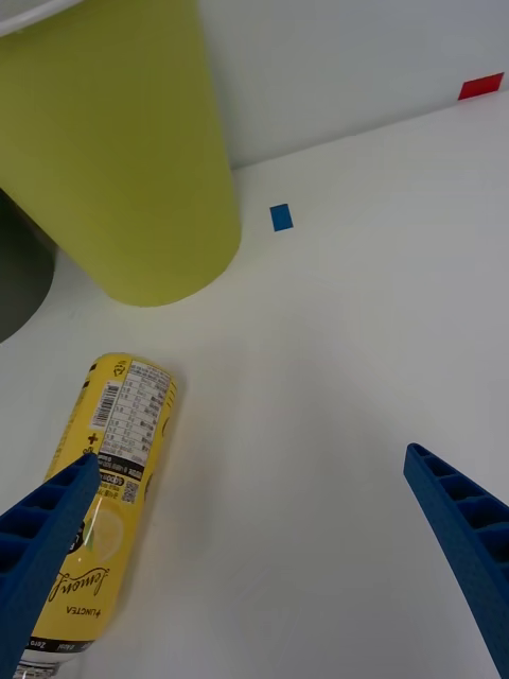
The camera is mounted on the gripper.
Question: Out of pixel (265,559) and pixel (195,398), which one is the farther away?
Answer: pixel (195,398)

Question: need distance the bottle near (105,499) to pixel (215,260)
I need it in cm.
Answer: 22.1

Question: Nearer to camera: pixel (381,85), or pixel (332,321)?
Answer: pixel (332,321)

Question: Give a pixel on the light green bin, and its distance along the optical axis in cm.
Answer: (117,159), 25.7 centimeters

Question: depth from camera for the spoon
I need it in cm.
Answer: not in frame

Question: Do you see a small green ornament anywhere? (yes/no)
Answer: no

